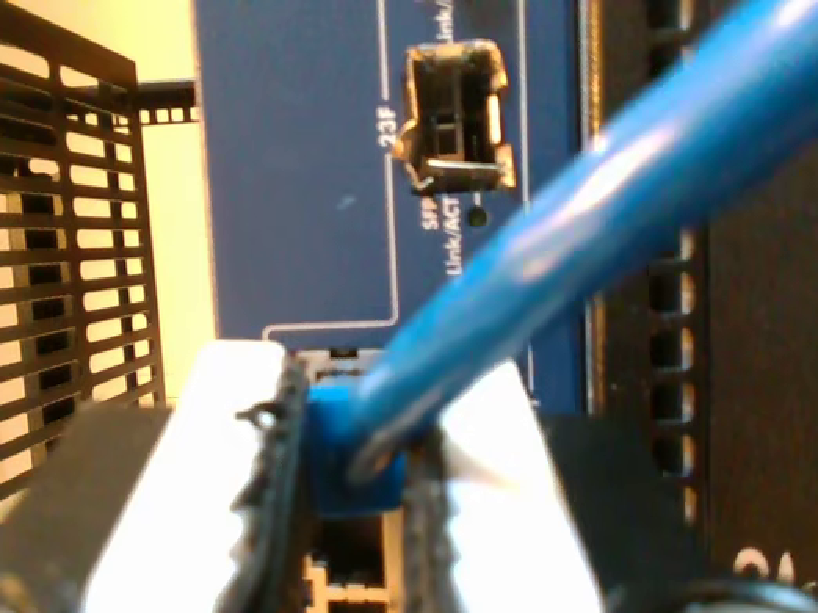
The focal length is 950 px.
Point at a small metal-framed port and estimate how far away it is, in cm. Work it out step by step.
Position in the image: (452, 148)
Opposite edges: (444, 43), (456, 192)
Size in pixels = √((456 − 444)² + (192 − 43)²) = 149 px
True size ≈ 1.6 cm
Depth = focal length × true size ÷ size in pixels = 950 × 1.6 ÷ 149 = 10.2 cm
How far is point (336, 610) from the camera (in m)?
0.120
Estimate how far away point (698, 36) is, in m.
0.096
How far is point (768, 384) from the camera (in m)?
0.098
